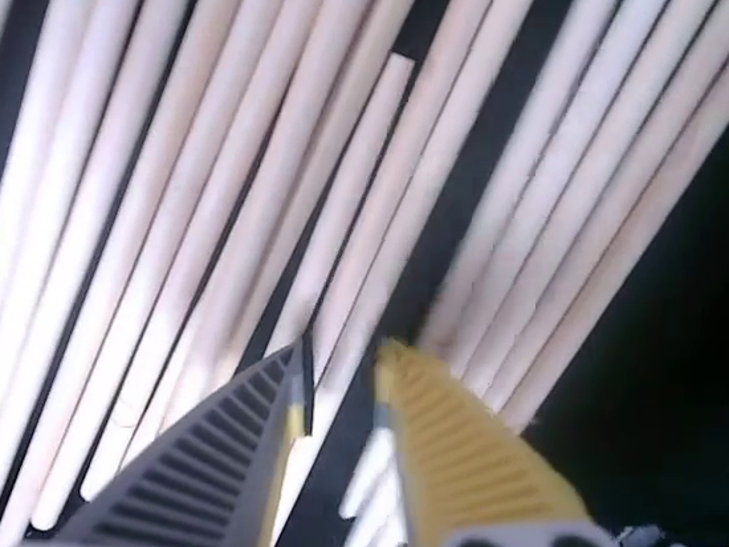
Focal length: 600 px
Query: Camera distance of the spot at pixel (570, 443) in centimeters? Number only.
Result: 13.5
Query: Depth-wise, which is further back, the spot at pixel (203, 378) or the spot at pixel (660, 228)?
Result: spot at pixel (203, 378)
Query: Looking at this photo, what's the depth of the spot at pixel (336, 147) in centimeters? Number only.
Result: 11.4
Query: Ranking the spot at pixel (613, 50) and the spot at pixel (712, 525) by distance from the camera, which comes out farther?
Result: spot at pixel (712, 525)
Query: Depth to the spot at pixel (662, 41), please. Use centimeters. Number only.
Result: 10.3
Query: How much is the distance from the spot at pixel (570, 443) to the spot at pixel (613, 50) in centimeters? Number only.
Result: 8.3
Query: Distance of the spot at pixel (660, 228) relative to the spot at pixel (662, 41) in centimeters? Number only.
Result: 3.4
